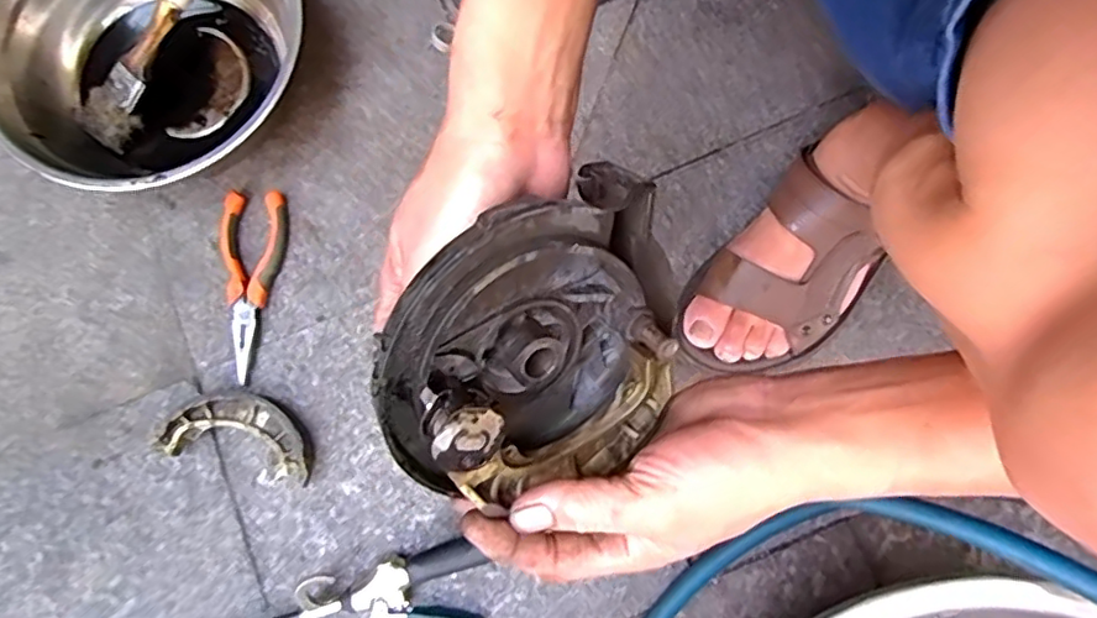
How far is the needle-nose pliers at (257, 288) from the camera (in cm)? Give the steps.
Opposite edges: (242, 192), (242, 386)
Physical span parallel to the image plane ≈ 15.7 cm
Apparent span = 386 - 192 = 194 px
Focal length ≈ 690 px
Depth = focal length * physical span / apparent span = 690 * 15.7 / 194 = 55.8 cm
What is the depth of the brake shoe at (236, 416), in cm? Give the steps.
Opposite edges: (158, 428), (311, 465)
Physical span parallel to the image plane ≈ 12.1 cm
Apparent span = sqrt((311 - 158)^2 + (465 - 428)^2) = 157 px
Depth = focal length * physical span / apparent span = 690 * 12.1 / 157 = 53.2 cm
